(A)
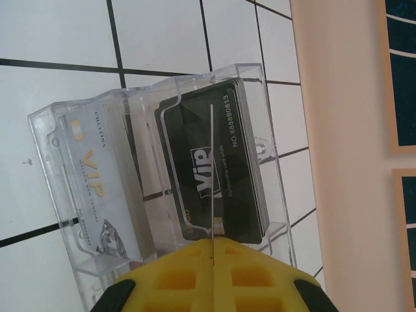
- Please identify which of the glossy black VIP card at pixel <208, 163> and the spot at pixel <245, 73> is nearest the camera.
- the glossy black VIP card at pixel <208, 163>
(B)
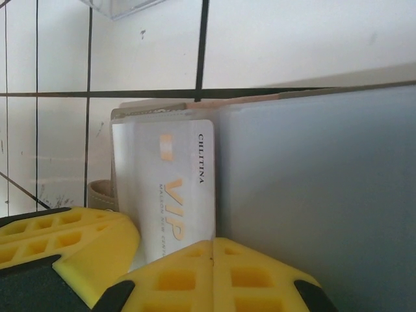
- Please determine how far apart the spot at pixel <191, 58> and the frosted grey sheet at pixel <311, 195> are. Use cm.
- 7.5 cm
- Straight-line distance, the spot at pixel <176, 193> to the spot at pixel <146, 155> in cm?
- 2.4 cm
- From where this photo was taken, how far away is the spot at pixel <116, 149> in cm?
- 13.1 cm
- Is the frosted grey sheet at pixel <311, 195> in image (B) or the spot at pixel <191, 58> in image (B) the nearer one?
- the frosted grey sheet at pixel <311, 195> in image (B)
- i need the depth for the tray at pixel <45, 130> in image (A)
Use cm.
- 15.5 cm
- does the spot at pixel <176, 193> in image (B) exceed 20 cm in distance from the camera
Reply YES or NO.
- NO
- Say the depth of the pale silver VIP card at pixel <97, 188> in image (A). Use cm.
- 13.8 cm
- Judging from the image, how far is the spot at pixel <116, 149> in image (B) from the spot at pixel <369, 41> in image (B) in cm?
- 11.3 cm
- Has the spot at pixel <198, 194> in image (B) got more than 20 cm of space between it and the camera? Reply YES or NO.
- NO
